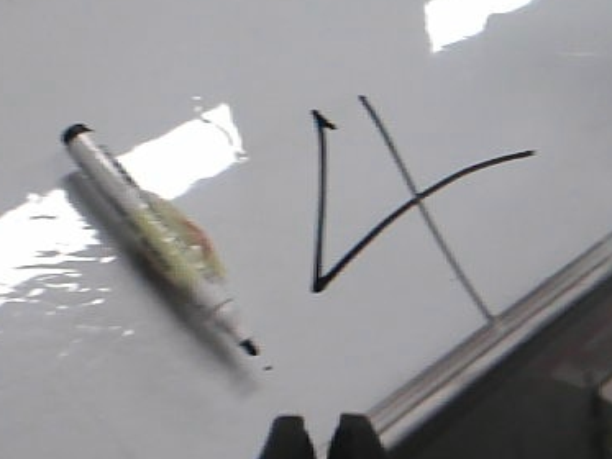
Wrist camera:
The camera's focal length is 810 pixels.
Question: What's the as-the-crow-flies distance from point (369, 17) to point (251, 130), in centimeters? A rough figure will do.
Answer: About 12 cm.

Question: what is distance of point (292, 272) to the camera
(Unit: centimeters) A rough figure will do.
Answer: About 39 cm.

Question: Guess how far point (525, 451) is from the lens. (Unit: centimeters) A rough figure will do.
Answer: About 52 cm.

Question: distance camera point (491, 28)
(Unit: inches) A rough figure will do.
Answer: About 20 in.

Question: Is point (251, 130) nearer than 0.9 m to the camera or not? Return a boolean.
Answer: True

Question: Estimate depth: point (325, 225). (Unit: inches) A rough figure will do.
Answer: About 16 in.

